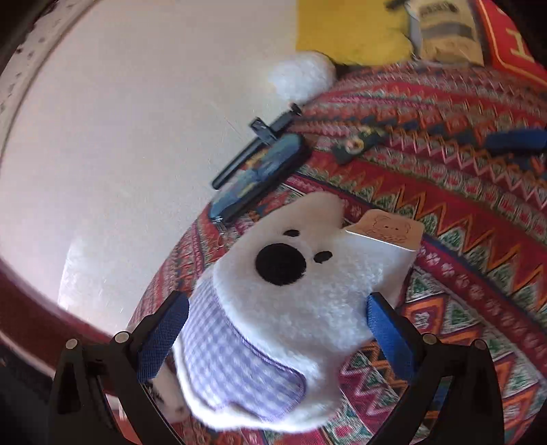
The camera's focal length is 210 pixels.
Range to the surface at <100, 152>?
Around 36.0 centimetres
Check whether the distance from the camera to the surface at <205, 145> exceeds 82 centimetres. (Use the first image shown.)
No
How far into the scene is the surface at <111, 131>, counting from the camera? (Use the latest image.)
Around 35.2 centimetres
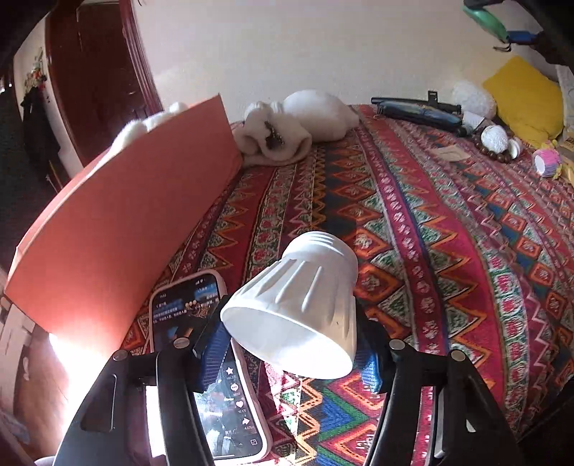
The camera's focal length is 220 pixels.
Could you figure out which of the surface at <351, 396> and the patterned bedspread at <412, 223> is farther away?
The patterned bedspread at <412, 223>
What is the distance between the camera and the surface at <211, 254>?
Around 20.1 centimetres
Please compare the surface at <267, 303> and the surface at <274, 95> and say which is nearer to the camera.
The surface at <267, 303>
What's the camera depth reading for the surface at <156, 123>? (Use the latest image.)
Around 19.2 centimetres
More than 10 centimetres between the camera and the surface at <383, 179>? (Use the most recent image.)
Yes
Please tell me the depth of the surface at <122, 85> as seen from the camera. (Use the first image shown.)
Around 30.9 centimetres
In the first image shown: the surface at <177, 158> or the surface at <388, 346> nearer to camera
The surface at <388, 346>
